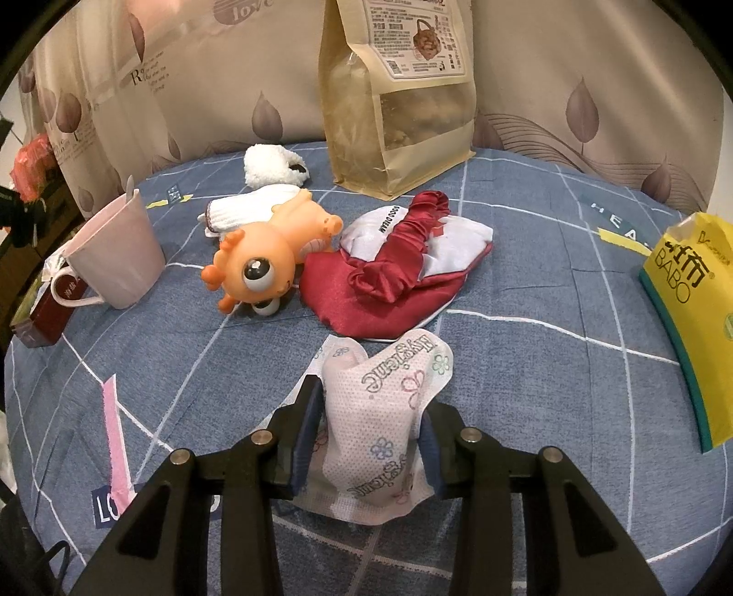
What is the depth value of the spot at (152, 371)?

approximately 14.2 centimetres

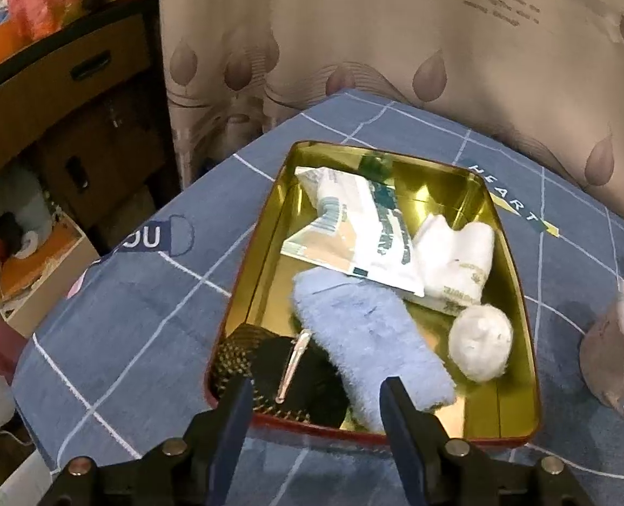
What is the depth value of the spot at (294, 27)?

approximately 43.4 centimetres

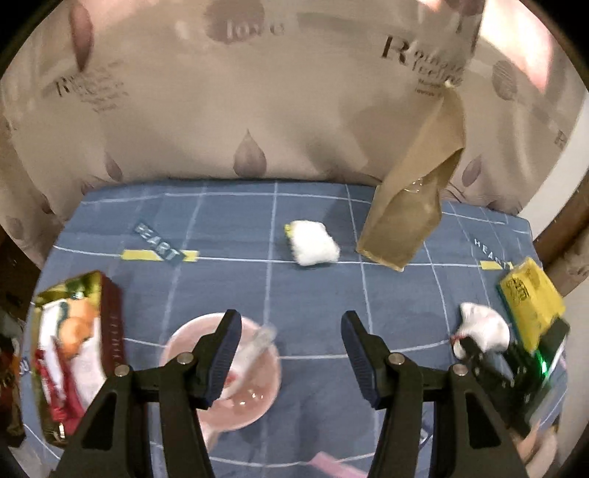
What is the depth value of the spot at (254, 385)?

approximately 16.6 centimetres

